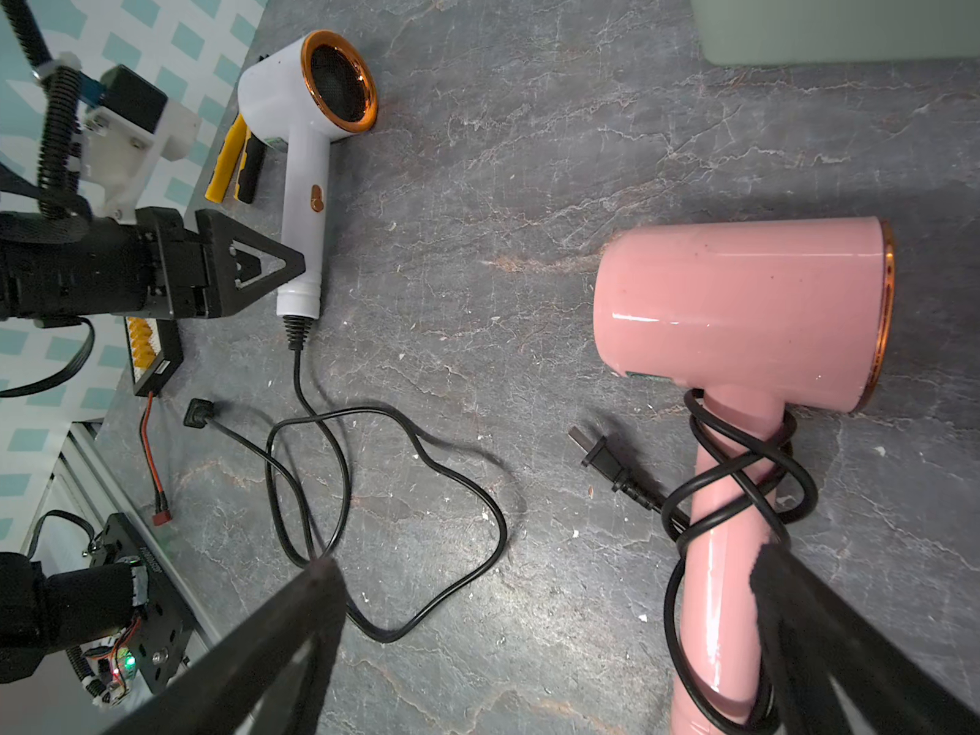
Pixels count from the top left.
**Question:** What's the left-right, up-down, front-back correction to get the jaws on the white hair dryer? In mm, please. Format: JSON Use signs: + is right and up and forward.
**Answer:** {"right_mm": -201, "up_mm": 113, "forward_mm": 337}

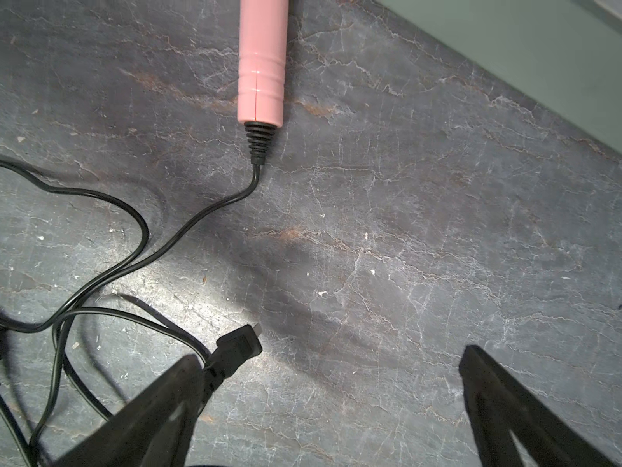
**Question:** What's the left-right, up-down, front-back correction to get the jaws on the pink hair dryer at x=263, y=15? In mm, please. Format: JSON Count right and up and forward as positive.
**Answer:** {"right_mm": -45, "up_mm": 129, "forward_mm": 158}

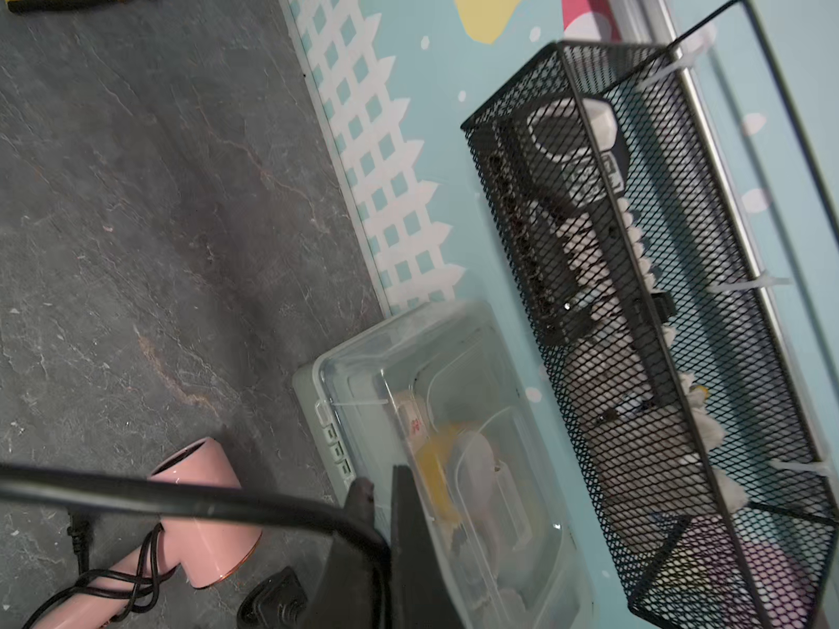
**Question:** What's the left-right, up-down, front-back correction to get the jaws on the fine perforated metal grille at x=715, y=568? In mm, please. Format: JSON Use signs: + is right and up and forward.
**Answer:** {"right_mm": 209, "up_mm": -145, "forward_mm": 65}

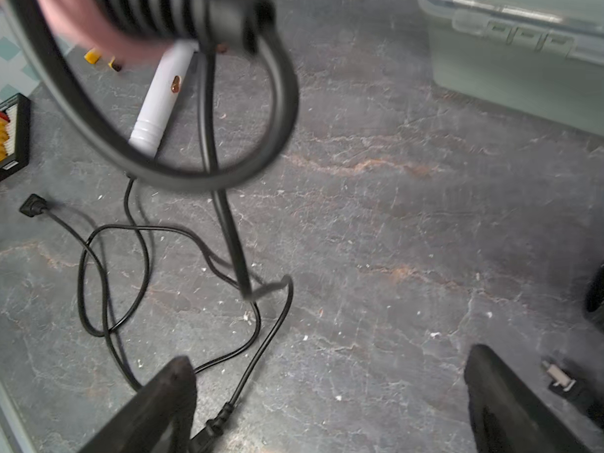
**Question:** What's the left-right, up-down, front-back correction to get the jaws on the plug at x=201, y=444? In mm, please. Format: JSON Use signs: + is right and up and forward.
**Answer:** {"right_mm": -109, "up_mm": -224, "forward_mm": 104}

